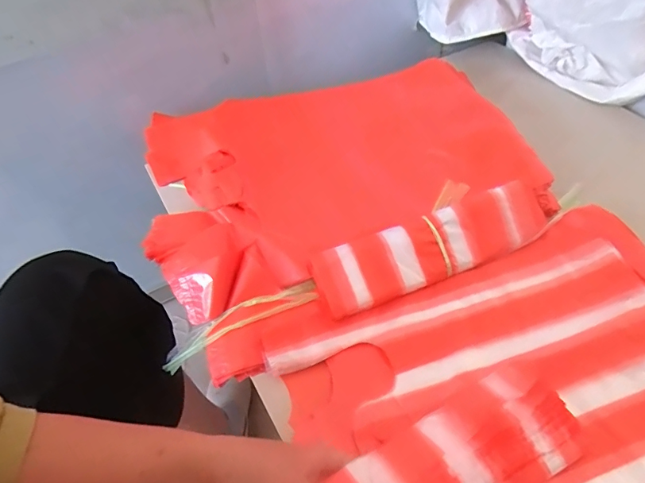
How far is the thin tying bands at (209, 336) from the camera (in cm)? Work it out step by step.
Opposite edges: (163, 368), (315, 287)
True size ≈ 21.4 cm
Size in the image = sqrt((315 - 163)^2 + (368 - 287)^2) = 172 px
Focal length ≈ 450 px
Distance = focal length * true size / size in the image = 450 * 21.4 / 172 = 56.0 cm
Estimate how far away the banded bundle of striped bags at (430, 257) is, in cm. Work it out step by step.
Opposite edges: (318, 289), (541, 206)
True size ≈ 30.4 cm
Size in the image = sqrt((541 - 318)^2 + (289 - 206)^2) = 238 px
Distance = focal length * true size / size in the image = 450 * 30.4 / 238 = 57.5 cm
